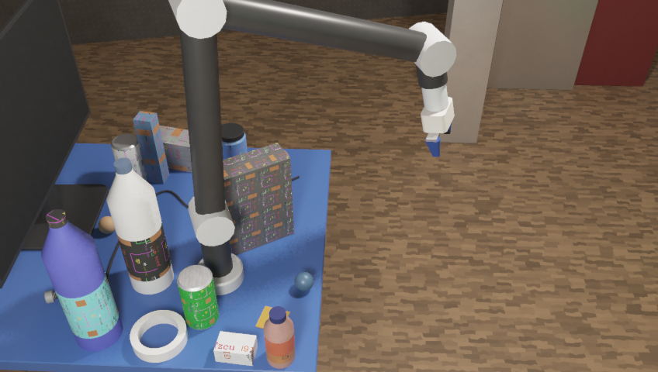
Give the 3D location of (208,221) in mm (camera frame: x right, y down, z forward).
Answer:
(-224, 65, 1181)

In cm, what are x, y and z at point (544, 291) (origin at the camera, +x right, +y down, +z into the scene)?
(74.5, 36.4, 220.2)

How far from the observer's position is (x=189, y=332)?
1239 millimetres

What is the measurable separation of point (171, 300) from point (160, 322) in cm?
6.0

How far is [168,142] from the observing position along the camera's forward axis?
1.575 meters

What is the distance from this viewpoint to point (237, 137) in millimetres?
1553

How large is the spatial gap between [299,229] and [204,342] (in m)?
0.353

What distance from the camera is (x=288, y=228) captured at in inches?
56.21

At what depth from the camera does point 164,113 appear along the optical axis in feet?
9.974

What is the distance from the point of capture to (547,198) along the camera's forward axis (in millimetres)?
2572

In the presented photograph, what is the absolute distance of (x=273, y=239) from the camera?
1.426 m

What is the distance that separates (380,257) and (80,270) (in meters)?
1.394

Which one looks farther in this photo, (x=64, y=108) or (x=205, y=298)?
(x=64, y=108)

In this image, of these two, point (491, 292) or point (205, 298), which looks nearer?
point (205, 298)

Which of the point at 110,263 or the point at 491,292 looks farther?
the point at 491,292

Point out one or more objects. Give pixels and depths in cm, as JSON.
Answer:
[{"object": "box", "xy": [259, 197], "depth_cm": 132.9}]

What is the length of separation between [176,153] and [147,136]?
0.112 meters

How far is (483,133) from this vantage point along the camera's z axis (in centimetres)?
291.7
